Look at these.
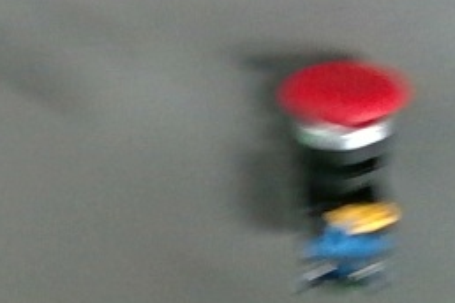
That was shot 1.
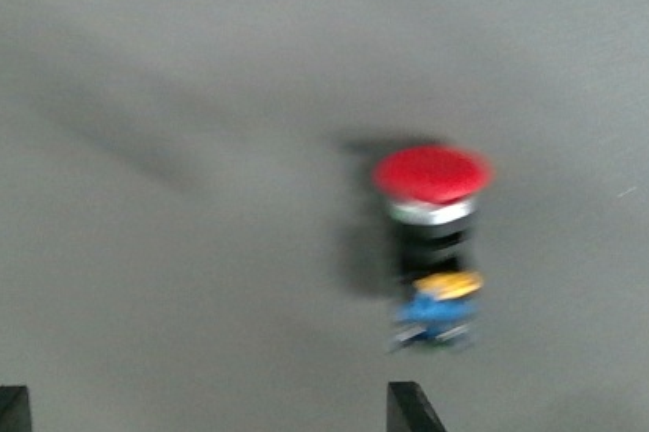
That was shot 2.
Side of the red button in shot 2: right.
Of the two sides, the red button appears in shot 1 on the right.
